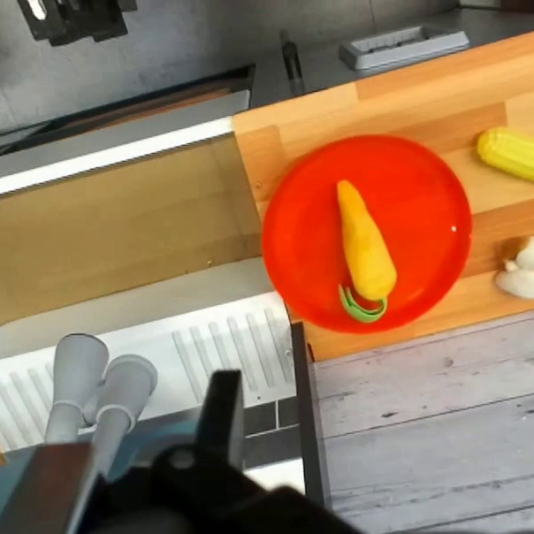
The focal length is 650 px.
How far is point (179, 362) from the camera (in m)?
0.655
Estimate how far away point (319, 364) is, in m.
0.648
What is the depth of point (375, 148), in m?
0.542
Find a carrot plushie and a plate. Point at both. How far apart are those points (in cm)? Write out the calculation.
Carrot plushie: pixel (365, 242), depth ≈ 54.0 cm
Plate: pixel (427, 221), depth ≈ 56.7 cm
Offset in the image plane ≈ 6.0 cm
Depth offset = 56.7 - 54.0 = 2.7 cm
Distance = √(offset in the image plane² + depth offset²) = √(6.0² + 2.7²) = 6.6 cm
